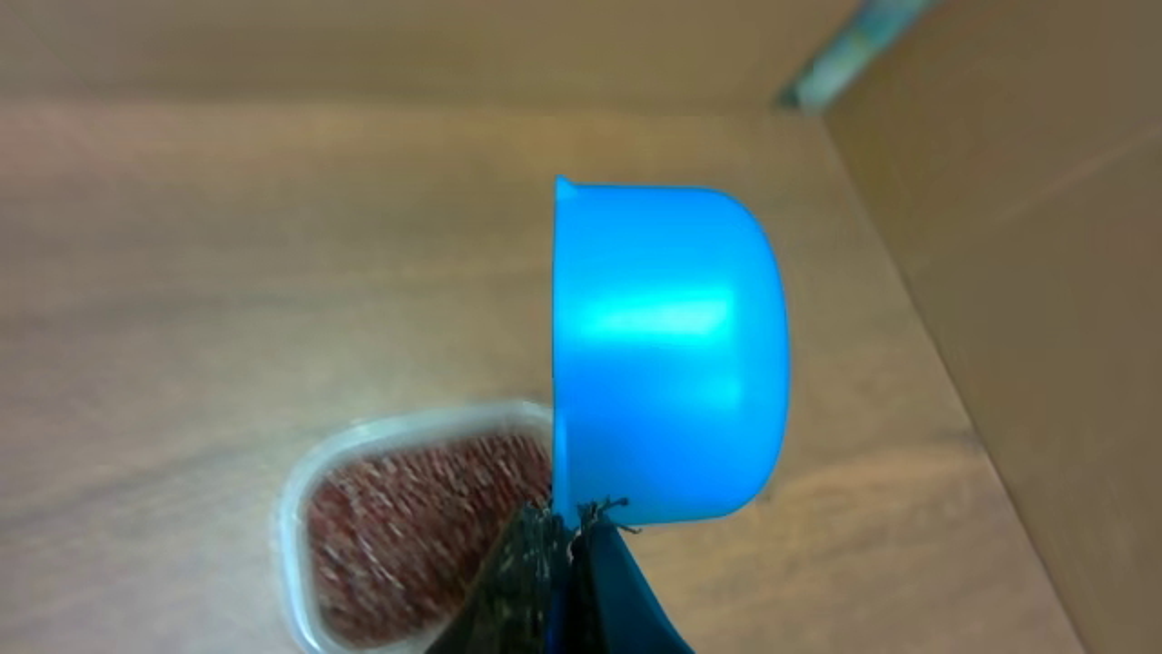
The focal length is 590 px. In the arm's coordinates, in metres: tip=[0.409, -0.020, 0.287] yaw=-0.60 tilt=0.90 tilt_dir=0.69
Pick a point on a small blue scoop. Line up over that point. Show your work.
Small blue scoop: at (672, 356)
Where the gripper would land: (420, 573)
Error right in the image ≈ 0.015 m
Error up in the image ≈ 0.031 m
Image right, in the arm's axes = (cos(yaw), sin(yaw)) = (cos(-0.60), sin(-0.60)) = (0.825, -0.565)
Image up, in the arm's axes = (-sin(yaw), cos(yaw)) = (0.565, 0.825)
Move = error right × image right + error up × image up = 0.015 × (0.825, -0.565) + 0.031 × (0.565, 0.825) = (0.030, 0.017) m
Target = tip + move = (0.409, -0.020) + (0.030, 0.017) = (0.439, -0.003) m
Length of the move = √(0.030² + 0.017²) = 0.034 m
Lined up before moving (within 0.02 m)? 0.034 ≥ 0.02, so no
